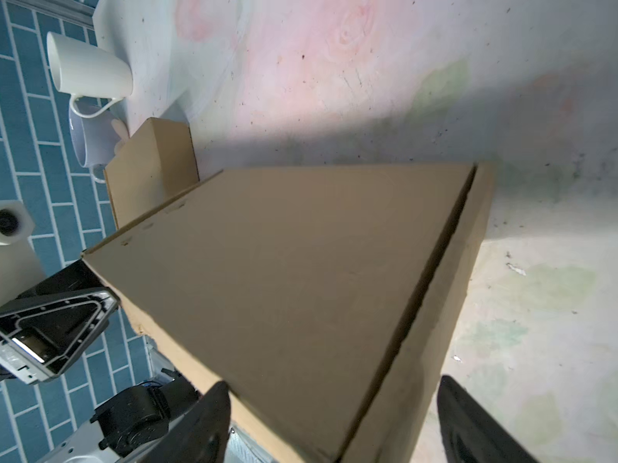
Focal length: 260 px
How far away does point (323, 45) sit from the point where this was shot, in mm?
238 mm
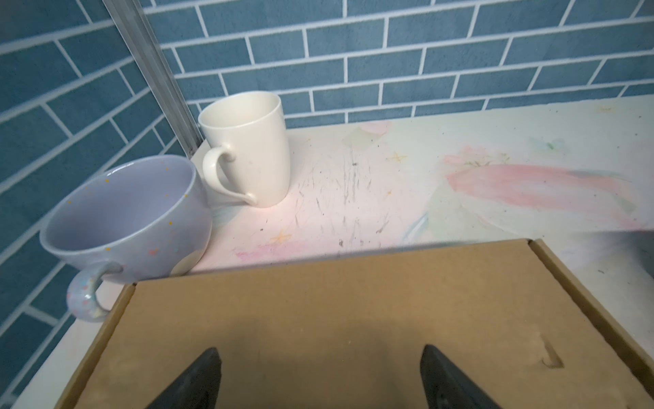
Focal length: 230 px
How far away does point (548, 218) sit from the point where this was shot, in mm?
227 mm
